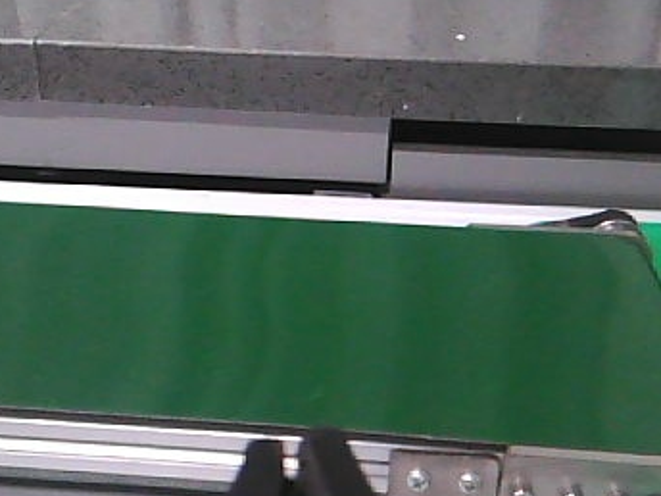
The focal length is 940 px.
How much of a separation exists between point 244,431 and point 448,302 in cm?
11.0

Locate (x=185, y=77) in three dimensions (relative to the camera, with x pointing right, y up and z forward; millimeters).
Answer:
(-90, 105, 582)

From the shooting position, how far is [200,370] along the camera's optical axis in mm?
320

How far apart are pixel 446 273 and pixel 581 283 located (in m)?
0.05

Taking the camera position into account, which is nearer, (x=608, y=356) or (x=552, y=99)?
(x=608, y=356)

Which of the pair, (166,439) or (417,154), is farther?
(417,154)

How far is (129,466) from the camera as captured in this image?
0.984ft

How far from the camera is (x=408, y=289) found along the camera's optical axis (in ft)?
1.23

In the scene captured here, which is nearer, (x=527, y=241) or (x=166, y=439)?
(x=166, y=439)

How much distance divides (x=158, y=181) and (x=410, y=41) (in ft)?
0.62

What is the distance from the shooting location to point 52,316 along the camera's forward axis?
0.35 meters

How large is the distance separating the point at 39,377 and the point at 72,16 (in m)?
0.39

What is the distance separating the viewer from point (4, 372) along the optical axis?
0.32m

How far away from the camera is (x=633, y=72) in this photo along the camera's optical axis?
566 millimetres

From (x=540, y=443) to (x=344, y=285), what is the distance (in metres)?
0.11

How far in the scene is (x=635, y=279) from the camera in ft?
1.28

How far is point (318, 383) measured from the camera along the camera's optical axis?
1.038ft

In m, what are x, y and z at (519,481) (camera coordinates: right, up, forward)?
(0.057, -0.071, 0.291)

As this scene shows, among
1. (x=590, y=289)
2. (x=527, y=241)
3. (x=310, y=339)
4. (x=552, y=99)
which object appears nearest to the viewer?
(x=310, y=339)

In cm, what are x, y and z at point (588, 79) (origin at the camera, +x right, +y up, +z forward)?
(15.3, 9.9, 57.0)

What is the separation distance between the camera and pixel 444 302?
367 millimetres

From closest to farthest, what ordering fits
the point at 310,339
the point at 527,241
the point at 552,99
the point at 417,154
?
the point at 310,339 → the point at 527,241 → the point at 552,99 → the point at 417,154

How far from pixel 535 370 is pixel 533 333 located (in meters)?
0.02
